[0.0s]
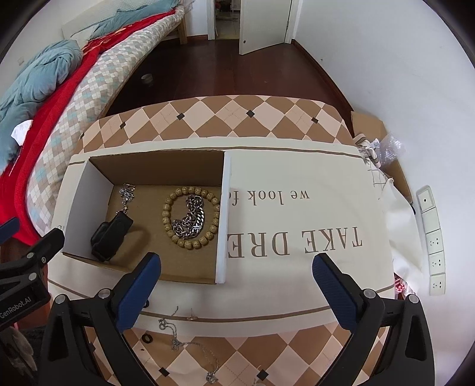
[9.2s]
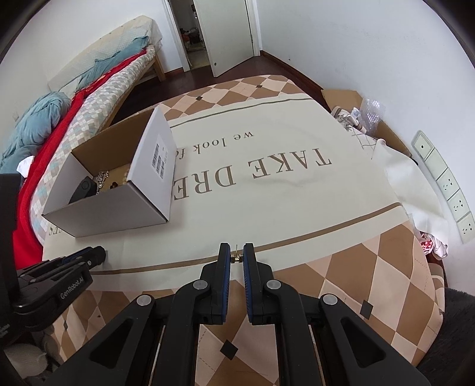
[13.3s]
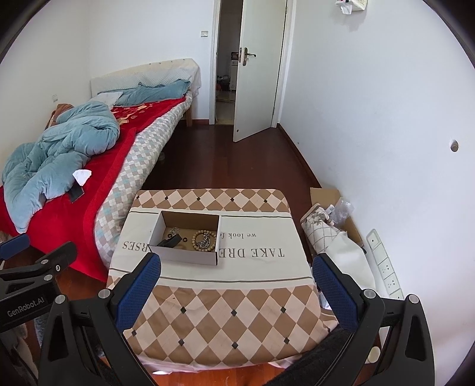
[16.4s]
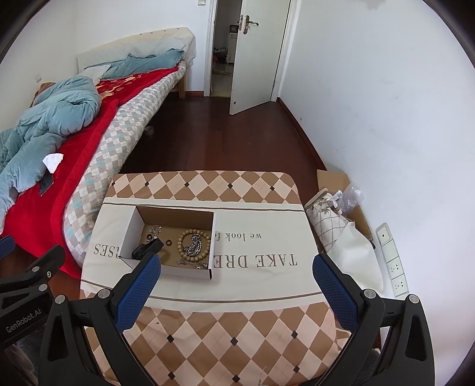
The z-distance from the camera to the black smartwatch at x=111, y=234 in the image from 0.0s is 0.16 metres.
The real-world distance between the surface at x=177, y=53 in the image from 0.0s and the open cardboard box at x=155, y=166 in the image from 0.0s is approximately 1.84 metres.
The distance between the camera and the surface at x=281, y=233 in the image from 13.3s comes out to 0.56 metres.
